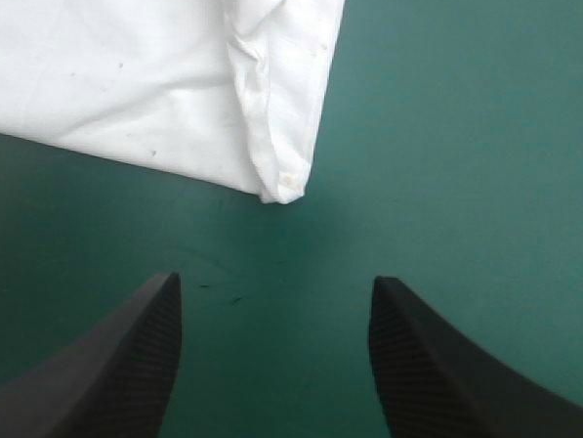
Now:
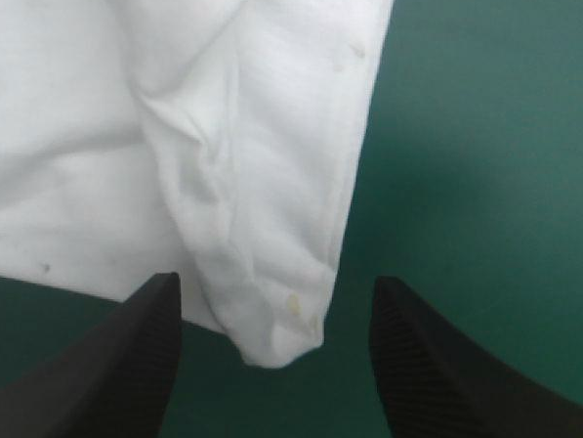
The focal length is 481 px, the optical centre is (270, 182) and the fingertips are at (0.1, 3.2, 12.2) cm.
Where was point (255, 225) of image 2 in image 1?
[270, 136]
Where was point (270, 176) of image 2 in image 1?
[279, 110]
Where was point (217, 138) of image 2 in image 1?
[264, 60]
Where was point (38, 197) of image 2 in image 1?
[156, 112]
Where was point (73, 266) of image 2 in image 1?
[170, 151]
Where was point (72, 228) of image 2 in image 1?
[173, 129]
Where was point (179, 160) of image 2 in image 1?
[246, 71]
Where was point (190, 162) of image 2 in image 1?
[251, 74]
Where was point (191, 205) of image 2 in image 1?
[249, 93]
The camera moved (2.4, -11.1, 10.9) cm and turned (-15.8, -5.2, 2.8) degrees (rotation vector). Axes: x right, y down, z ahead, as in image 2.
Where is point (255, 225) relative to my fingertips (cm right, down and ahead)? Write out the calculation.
Same point in image 1: (270, 136)
Lens distortion: small
Corrected for the turn = (270, 136) rotated by (15.8, 5.2, -2.8) degrees = (310, -7)
Shift in y = -7 - 225 = -232 px
Pixels from centre = -7 - 182 = -189 px
Depth = (focal length · move down - pixels from centre · move ahead) / shift = (481 · (-11.1) - (-189) · 10.9) / (-232) = (-5339.1 - (-2060.1)) / (-232) = -3279 / (-232) = 14.1 cm
Right of the camera = (x - centre x) · depth / focal length = (255 - 270) · 14.1 / 481 = -0.4 cm
Down from the camera = (y - centre y) · depth / focal length = (225 - 182) · 14.1 / 481 = 1.3 cm
Offset = (right, down, depth) - fingertips = (-0.4, 1.3, 14.1) - (0.1, 3.2, 12.2) = (-0.5, -1.9, 1.9) cm
Would closing now pinch that exact spot? no
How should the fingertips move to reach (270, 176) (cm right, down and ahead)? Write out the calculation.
Same point in image 1: (279, 110)
Lens distortion: small
Corrected for the turn = (279, 110) rotated by (15.8, 5.2, -2.8) degrees = (318, -38)
Shift in y = -38 - 176 = -214 px
Pixels from centre = -38 - 182 = -220 px
Depth = (focal length · move down - pixels from centre · move ahead) / shift = (481 · (-11.1) - (-220) · 10.9) / (-214) = (-5339.1 - (-2398)) / (-214) = -2941.1 / (-214) = 13.7 cm
Right of the camera = (x - centre x) · depth / focal length = (270 - 270) · 13.7 / 481 = 0.0 cm
Down from the camera = (y - centre y) · depth / focal length = (176 - 182) · 13.7 / 481 = -0.2 cm
Offset = (right, down, depth) - fingertips = (0.0, -0.2, 13.7) - (0.1, 3.2, 12.2) = (-0.1, -3.4, 1.5) cm
Would closing now pinch that exact spot? no
